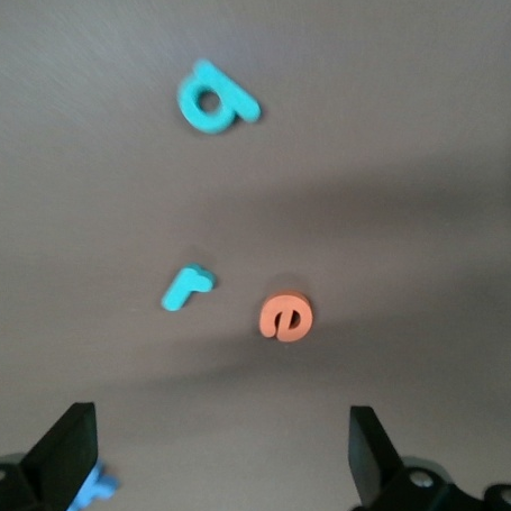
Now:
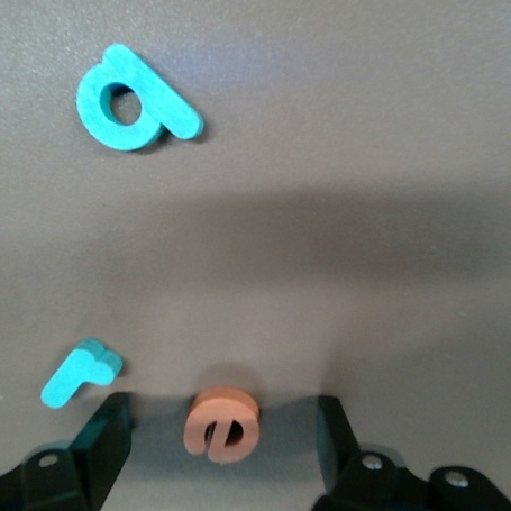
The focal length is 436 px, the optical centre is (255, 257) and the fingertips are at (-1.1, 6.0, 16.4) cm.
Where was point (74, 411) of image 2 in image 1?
[184, 313]
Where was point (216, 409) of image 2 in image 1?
[281, 303]
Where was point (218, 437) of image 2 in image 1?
[283, 323]
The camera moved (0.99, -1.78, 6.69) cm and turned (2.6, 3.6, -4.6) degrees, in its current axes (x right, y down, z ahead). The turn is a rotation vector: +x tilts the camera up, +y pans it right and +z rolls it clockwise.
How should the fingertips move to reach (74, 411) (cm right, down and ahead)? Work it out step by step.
Same point in image 1: (184, 313)
Lens distortion: small
Corrected for the turn = (184, 313) rotated by (-2.6, -3.6, 4.6) degrees = (150, 327)
Shift in y = 327 - 411 = -84 px
Pixels from centre = 327 - 257 = 70 px
Depth = (focal length × move down - pixels from centre × move ahead) / shift = (436 × (-1.78) - 70 × 6.69) / (-84) = (-776.08 - 468.3) / (-84) = -1244.38 / (-84) = 14.8 cm
Right of the camera = (x - centre x) × depth / focal length = (74 - 255) × 14.8 / 436 = -6.1 cm
Down from the camera = (y - centre y) × depth / focal length = (411 - 257) × 14.8 / 436 = 5.2 cm
Offset = (right, down, depth) - fingertips = (-6.1, 5.2, 14.8) - (-1.1, 6.0, 16.4) = (-5.0, -0.8, -1.6) cm
Would the fingertips close on that exact spot? no
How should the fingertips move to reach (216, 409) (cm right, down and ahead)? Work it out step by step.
Same point in image 1: (281, 303)
Lens distortion: small
Corrected for the turn = (281, 303) rotated by (-2.6, -3.6, 4.6) degrees = (249, 324)
Shift in y = 324 - 409 = -85 px
Pixels from centre = 324 - 257 = 67 px
Depth = (focal length × move down - pixels from centre × move ahead) / shift = (436 × (-1.78) - 67 × 6.69) / (-85) = (-776.08 - 448.23) / (-85) = -1224.31 / (-85) = 14.4 cm
Right of the camera = (x - centre x) × depth / focal length = (216 - 255) × 14.4 / 436 = -1.3 cm
Down from the camera = (y - centre y) × depth / focal length = (409 - 257) × 14.4 / 436 = 5.0 cm
Offset = (right, down, depth) - fingertips = (-1.3, 5.0, 14.4) - (-1.1, 6.0, 16.4) = (-0.2, -1.0, -2.0) cm
Would the fingertips close on that exact spot? maybe
